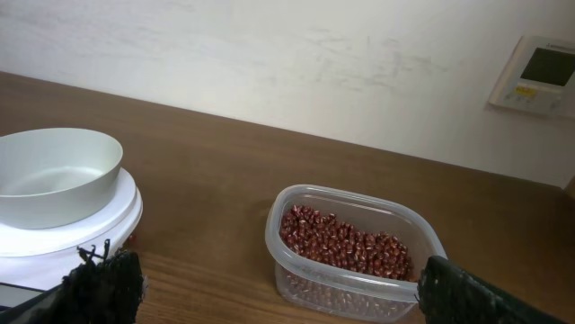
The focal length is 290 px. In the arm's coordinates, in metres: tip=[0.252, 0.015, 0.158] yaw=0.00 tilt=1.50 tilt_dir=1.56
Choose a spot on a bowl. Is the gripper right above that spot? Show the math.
Bowl: pixel (58, 161)
Going straight down, the gripper lands: below the picture
Offset right in the picture ≈ -0.231 m
Offset up in the picture ≈ 0.207 m
Picture right, in the arm's axes = (cos(yaw), sin(yaw)) = (cos(0.00), sin(0.00)) = (1.000, 0.000)
Picture up, in the arm's axes = (-sin(yaw), cos(yaw)) = (0.000, 1.000)
Move = offset right * picture right + offset up * picture up = -0.231 * (1.000, 0.000) + 0.207 * (0.000, 1.000) = (-0.231, 0.207) m
Goal = tip + move = (0.252, 0.015) + (-0.231, 0.207) = (0.021, 0.222) m
Length of the move = sqrt((-0.231)^2 + 0.207^2) = 0.310 m
Lined up (within 0.02 m)? 0.310 >= 0.02, so no
